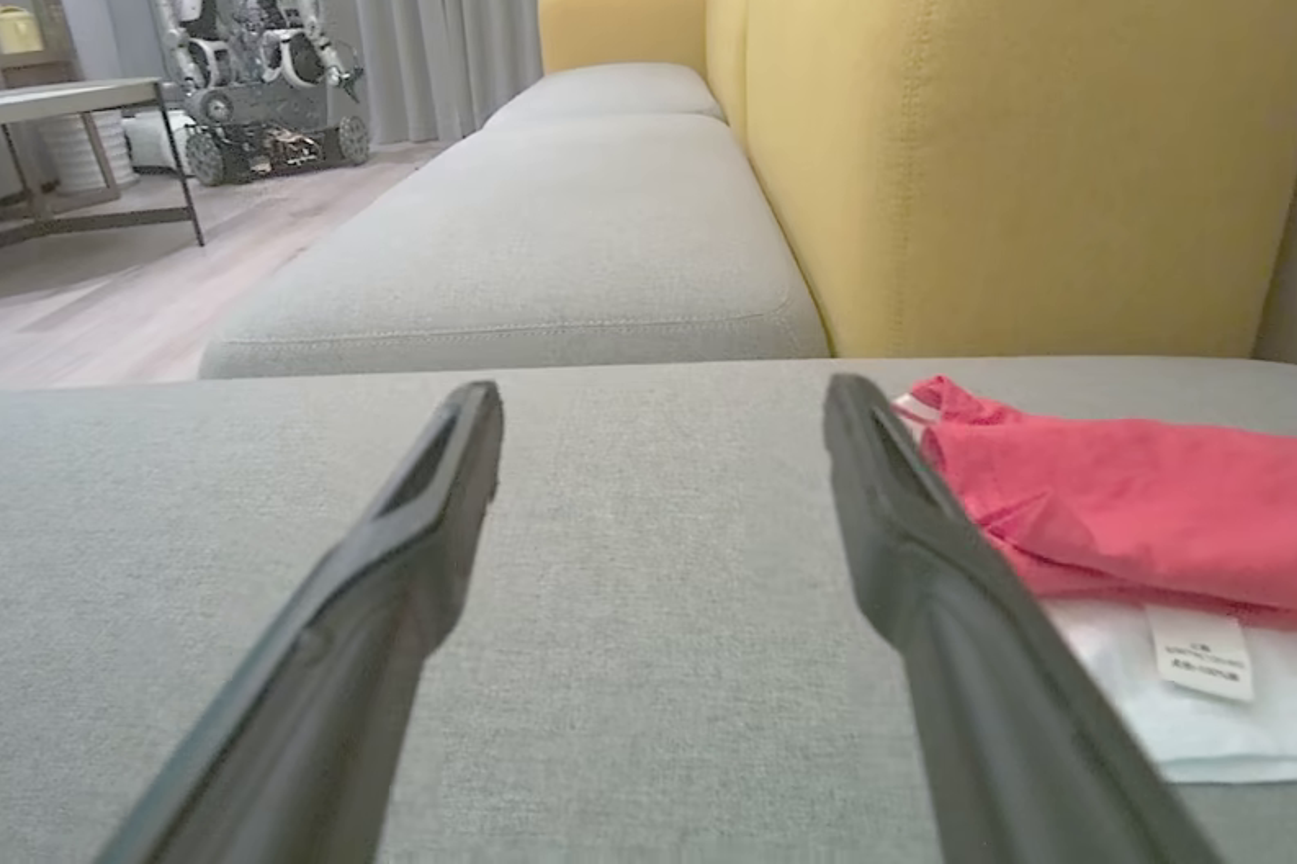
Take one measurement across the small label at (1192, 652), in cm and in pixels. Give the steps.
True size ≈ 2.8 cm
Endpoints: (1154, 646), (1252, 663)
Size in the image = √((1252 - 1154)² + (663 - 646)²) = 99 px
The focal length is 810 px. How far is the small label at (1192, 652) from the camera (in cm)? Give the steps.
Distance = focal length · true size / size in the image = 810 · 2.8 / 99 = 22.9 cm
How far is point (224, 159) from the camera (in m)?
3.15
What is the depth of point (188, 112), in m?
3.19
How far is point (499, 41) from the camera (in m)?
3.72
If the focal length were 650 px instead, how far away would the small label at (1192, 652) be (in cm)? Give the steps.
Distance = focal length · true size / size in the image = 650 · 2.8 / 99 = 18.4 cm
